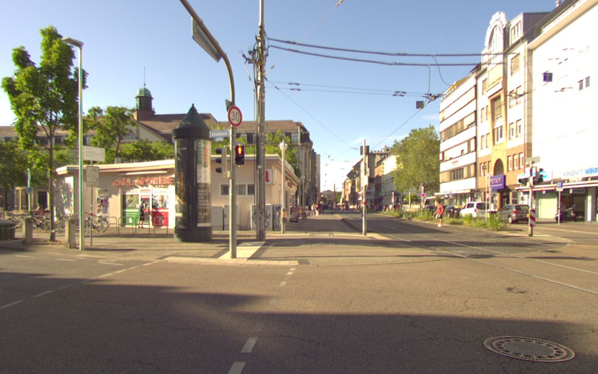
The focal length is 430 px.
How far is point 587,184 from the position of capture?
34332mm

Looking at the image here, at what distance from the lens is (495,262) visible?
1008 cm

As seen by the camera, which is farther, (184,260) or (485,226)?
(485,226)

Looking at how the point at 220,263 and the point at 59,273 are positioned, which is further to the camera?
the point at 220,263

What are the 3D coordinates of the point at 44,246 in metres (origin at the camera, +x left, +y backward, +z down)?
(9.17, -15.23, 2.08)

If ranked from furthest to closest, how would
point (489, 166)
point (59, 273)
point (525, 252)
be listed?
1. point (489, 166)
2. point (525, 252)
3. point (59, 273)

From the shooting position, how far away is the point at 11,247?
15789 millimetres

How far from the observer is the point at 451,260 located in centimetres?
1052

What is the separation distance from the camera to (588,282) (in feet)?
24.8

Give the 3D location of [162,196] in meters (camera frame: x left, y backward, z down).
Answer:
(8.43, -26.53, 0.57)

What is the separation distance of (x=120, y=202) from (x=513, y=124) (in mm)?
38814

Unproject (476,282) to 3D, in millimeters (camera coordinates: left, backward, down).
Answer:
(-3116, -7657, 1626)

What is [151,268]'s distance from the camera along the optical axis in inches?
400

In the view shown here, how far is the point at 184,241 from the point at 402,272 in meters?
10.2

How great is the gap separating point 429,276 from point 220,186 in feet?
57.1

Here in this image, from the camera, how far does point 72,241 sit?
50.0ft

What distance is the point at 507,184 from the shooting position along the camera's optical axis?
47.2 meters

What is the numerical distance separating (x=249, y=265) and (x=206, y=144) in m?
8.23

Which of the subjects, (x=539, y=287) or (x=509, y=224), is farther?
(x=509, y=224)

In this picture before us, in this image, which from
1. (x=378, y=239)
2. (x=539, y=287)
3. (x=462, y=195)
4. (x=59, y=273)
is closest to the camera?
(x=539, y=287)

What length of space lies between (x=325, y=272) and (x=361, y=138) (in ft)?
40.2

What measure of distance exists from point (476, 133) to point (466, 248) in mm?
47223

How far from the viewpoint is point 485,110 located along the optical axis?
177 ft
